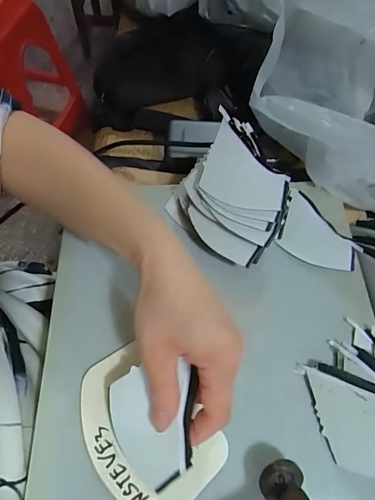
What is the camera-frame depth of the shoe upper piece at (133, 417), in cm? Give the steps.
Edges: (180, 357), (156, 492)
Real span across the line of sight ~ 9.7 cm
Span in pixels = sqrt((180 - 156)**2 + (492 - 357)**2) = 137 px
Focal length ~ 340 px
Distance from the camera = focal length * real span / span in pixels = 340 * 9.7 / 137 = 24.1 cm
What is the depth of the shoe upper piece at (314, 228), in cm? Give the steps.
Edges: (287, 213), (361, 250)
Real span across the line of sight ~ 8.2 cm
Span in pixels = sqrt((361 - 287)**2 + (250 - 213)**2) = 83 px
Distance from the camera = focal length * real span / span in pixels = 340 * 8.2 / 83 = 33.6 cm
